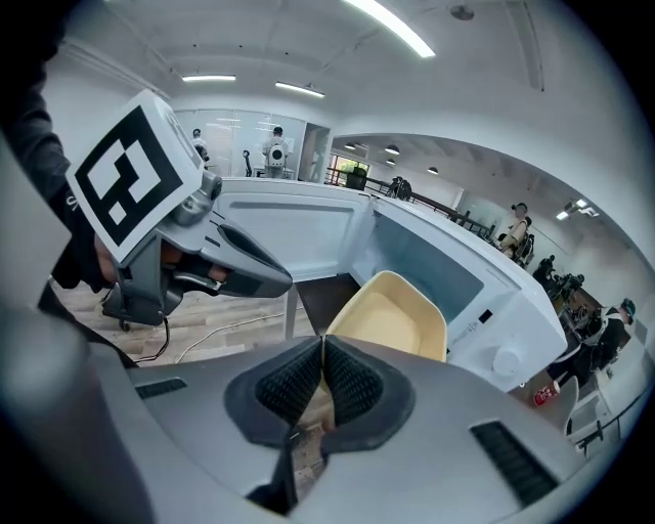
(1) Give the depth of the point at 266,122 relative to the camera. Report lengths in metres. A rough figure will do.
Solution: 3.40 m
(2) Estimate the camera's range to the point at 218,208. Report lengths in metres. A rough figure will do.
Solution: 0.23 m
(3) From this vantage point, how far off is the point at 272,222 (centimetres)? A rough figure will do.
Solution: 29 cm
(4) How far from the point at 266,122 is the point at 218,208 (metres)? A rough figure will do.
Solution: 5.20 m
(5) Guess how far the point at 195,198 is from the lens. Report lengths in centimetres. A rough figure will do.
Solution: 9 cm
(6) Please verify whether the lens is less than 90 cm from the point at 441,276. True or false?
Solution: true
